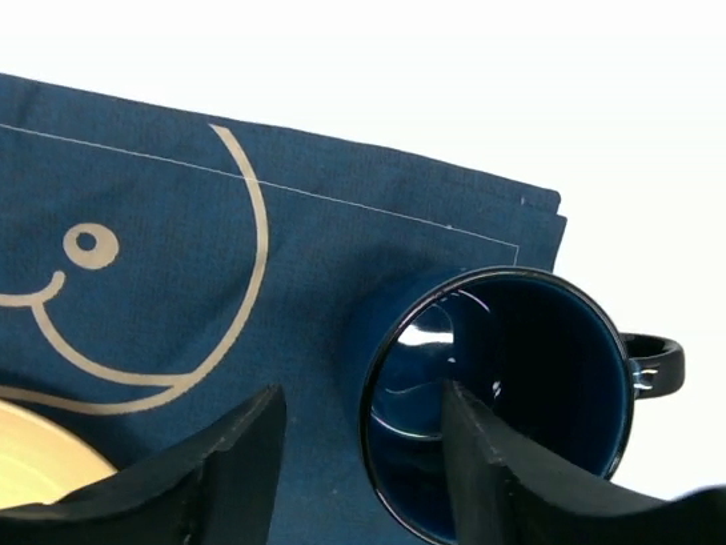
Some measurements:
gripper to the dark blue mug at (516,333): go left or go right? Right, no doubt.
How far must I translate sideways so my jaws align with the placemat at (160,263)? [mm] Should be 83 millimetres to the left.
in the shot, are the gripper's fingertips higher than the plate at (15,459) Yes.
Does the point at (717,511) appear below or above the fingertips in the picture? The point at (717,511) appears below the fingertips in the picture.
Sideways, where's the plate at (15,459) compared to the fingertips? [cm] 14 centimetres to the left.
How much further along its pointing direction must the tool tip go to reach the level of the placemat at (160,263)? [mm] About 74 millimetres, forward only.
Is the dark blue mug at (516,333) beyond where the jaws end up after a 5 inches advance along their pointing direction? no
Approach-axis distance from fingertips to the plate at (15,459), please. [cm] Approximately 1 centimetre.
